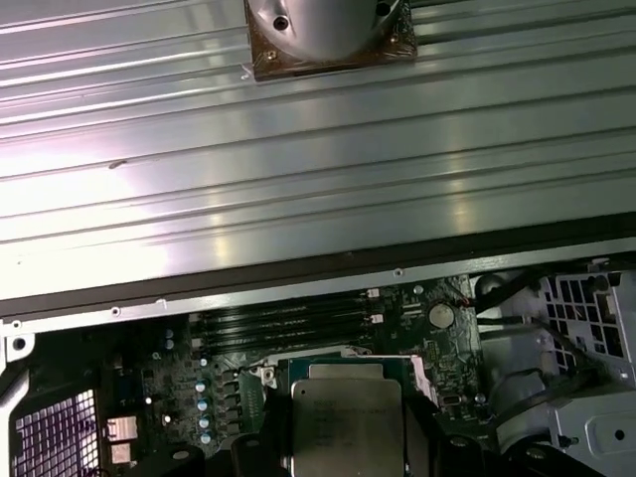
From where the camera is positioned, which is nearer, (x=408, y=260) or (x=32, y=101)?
(x=408, y=260)

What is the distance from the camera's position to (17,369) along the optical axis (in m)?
0.199

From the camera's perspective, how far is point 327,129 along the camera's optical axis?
38.0 cm

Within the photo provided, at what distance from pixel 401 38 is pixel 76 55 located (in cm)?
33.3

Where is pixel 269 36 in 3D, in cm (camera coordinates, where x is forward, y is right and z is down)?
(37.0, -4.6, -19.7)

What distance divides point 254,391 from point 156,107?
0.288 metres

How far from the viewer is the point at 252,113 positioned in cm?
38.4

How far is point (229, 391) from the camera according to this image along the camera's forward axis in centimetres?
32.1

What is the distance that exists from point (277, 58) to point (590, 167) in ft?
1.037

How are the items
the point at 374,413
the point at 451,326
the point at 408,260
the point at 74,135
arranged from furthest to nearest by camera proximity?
1. the point at 74,135
2. the point at 451,326
3. the point at 408,260
4. the point at 374,413

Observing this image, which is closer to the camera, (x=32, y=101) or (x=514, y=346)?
(x=514, y=346)

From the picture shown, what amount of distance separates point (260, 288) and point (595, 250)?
161 mm

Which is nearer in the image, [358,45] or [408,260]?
[408,260]

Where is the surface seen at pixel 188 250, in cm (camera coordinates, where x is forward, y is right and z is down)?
(37.6, -12.4, 0.7)

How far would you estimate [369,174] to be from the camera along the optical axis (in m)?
0.374

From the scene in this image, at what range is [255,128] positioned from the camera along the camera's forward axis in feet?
1.254

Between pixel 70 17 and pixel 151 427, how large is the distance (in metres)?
0.417

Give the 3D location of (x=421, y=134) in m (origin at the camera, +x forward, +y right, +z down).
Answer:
(0.375, 0.099, -0.105)

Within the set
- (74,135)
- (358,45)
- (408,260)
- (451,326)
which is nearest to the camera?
(408,260)

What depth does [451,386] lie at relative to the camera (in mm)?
323

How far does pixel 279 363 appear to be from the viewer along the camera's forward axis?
0.328 m

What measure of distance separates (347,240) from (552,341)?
19.6cm

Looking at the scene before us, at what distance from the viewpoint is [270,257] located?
0.373 meters
